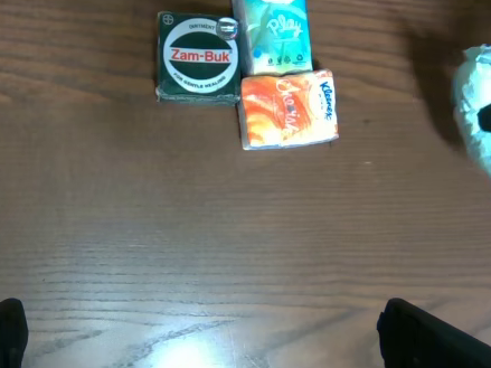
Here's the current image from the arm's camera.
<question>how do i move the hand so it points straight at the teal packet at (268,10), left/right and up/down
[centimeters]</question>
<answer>5.0 cm to the right, 7.5 cm up</answer>
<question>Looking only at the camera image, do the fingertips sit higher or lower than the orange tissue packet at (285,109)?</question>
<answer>Lower</answer>
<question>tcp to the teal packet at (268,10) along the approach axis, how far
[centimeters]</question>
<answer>About 22.8 cm</answer>
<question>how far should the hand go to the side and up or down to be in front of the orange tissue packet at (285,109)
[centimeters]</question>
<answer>6.4 cm to the right, 0.8 cm up</answer>
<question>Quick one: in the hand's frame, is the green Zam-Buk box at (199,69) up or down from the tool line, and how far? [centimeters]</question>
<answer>3.5 cm up</answer>
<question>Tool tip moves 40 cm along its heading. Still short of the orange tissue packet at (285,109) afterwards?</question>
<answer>No</answer>
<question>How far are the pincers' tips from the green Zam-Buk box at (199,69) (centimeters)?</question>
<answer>About 21.5 cm</answer>
